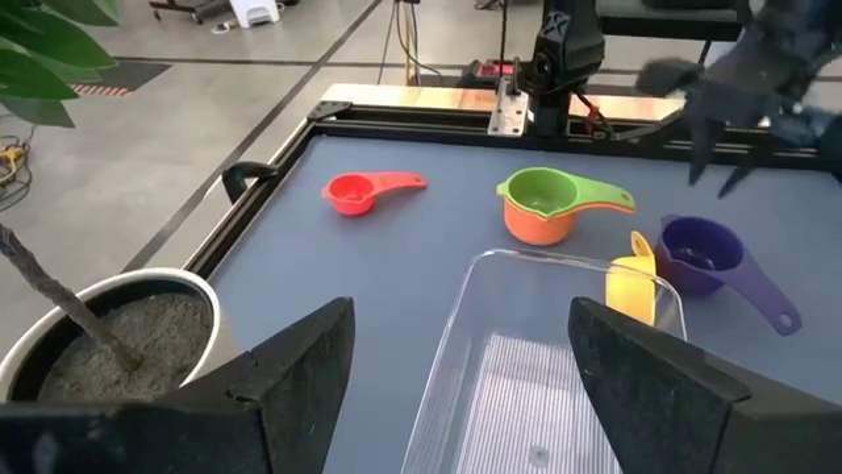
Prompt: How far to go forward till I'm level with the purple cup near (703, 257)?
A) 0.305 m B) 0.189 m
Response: A) 0.305 m

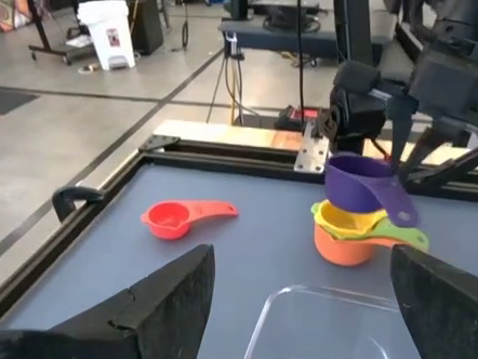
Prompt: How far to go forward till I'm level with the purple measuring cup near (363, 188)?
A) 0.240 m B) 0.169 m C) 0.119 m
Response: A) 0.240 m

